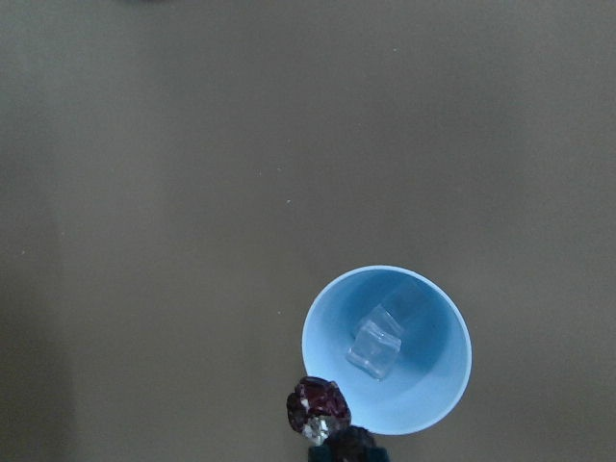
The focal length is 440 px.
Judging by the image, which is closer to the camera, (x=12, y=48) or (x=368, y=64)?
(x=368, y=64)

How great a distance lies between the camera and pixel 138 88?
33.0cm

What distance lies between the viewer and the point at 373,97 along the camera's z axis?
0.939 ft

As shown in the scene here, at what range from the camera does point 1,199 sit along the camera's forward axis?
0.36 m

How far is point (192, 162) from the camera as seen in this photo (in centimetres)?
31.9

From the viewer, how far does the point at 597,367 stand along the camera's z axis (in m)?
0.25

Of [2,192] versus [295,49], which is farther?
[2,192]

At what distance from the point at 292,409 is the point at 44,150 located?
0.30m

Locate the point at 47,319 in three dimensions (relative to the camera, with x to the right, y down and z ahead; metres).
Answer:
(-0.207, 0.071, 0.352)

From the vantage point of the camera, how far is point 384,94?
0.933 feet

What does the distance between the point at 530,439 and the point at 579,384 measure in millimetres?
44

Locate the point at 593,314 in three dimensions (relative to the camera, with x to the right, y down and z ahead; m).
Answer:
(0.163, 0.049, 0.255)

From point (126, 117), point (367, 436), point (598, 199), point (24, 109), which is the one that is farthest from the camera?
point (24, 109)

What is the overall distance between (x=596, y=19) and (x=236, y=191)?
24.2 centimetres

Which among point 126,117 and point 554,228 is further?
point 126,117

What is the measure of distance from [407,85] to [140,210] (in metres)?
0.21

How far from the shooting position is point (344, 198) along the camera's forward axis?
0.956 feet

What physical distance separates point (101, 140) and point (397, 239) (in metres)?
0.23

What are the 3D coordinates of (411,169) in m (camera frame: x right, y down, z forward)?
(0.064, -0.038, 0.280)

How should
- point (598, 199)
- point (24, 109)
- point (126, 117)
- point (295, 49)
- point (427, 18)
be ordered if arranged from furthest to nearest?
point (24, 109)
point (126, 117)
point (295, 49)
point (427, 18)
point (598, 199)

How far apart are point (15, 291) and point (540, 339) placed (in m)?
0.39

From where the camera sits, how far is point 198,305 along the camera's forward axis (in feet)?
1.04

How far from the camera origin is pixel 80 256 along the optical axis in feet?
1.13
